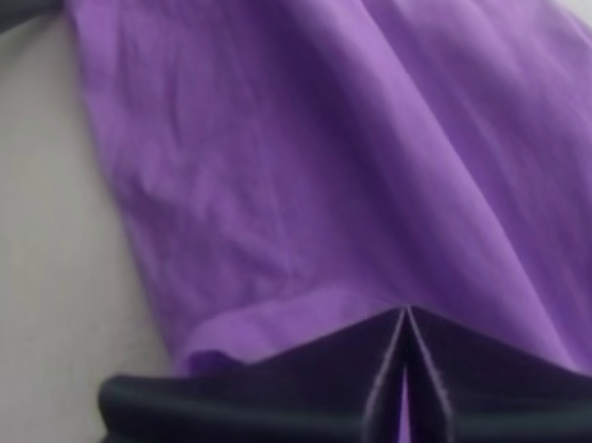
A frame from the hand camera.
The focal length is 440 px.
Query: Which one's further back, the surface at x=147, y=129 or the surface at x=315, y=158?
Result: surface at x=147, y=129
Query: Work out whether the surface at x=128, y=160 or the surface at x=281, y=178 is the more distant one.
Result: surface at x=128, y=160
Query: Estimate how far from the lens the surface at x=88, y=102 is. [centimetres] Digits only.
Result: 21.8
Query: Who's farther from the camera here, the surface at x=229, y=176 or the surface at x=106, y=190?
Result: surface at x=106, y=190
Query: Could you tell me how far apart the surface at x=106, y=190 and the surface at x=281, y=178 really are? [centimetres] Digits only.
Result: 10.5
